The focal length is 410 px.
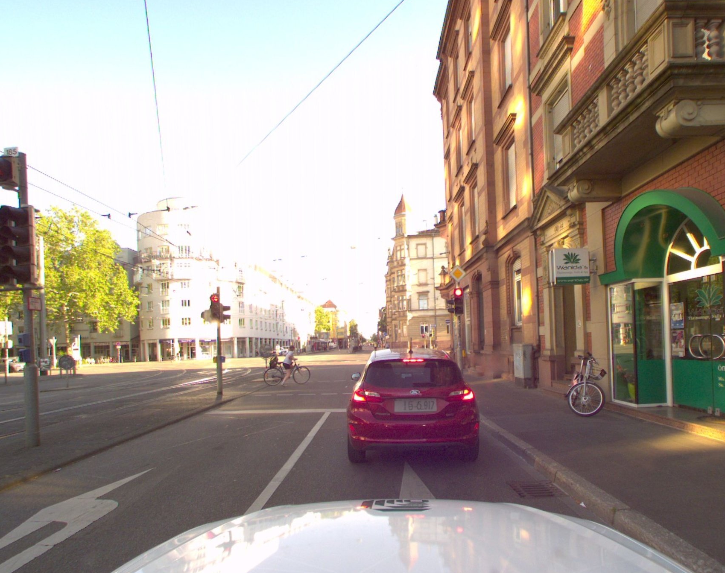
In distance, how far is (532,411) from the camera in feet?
25.5

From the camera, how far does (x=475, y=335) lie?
697 inches

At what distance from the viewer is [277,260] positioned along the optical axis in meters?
20.6

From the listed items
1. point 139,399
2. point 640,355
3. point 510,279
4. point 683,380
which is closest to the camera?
point 683,380

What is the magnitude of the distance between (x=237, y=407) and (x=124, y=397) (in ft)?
16.3

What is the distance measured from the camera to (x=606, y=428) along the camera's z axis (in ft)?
19.7

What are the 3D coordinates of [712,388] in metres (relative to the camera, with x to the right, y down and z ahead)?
(5.42, 1.55, 5.92)

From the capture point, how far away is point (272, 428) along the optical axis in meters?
7.55

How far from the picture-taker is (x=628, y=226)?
683 centimetres

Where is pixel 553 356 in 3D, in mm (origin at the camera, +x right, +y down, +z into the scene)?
(4962, 1799, 10280)

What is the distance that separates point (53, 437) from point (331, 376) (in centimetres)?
1262

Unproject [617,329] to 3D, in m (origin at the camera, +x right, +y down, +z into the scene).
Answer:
(4.98, 0.82, 7.71)

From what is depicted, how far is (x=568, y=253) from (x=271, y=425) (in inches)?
266

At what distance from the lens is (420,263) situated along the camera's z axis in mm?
64010

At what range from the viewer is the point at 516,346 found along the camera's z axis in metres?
11.9

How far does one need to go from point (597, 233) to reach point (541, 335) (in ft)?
12.6

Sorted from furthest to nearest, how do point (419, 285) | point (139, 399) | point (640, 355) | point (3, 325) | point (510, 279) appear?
1. point (419, 285)
2. point (3, 325)
3. point (510, 279)
4. point (139, 399)
5. point (640, 355)

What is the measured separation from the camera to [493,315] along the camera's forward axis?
49.2 ft

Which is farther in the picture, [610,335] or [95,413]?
[95,413]

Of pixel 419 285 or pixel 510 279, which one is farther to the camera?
pixel 419 285

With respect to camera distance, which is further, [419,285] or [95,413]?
[419,285]

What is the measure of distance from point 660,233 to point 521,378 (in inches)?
233

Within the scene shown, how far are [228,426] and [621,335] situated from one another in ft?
25.5
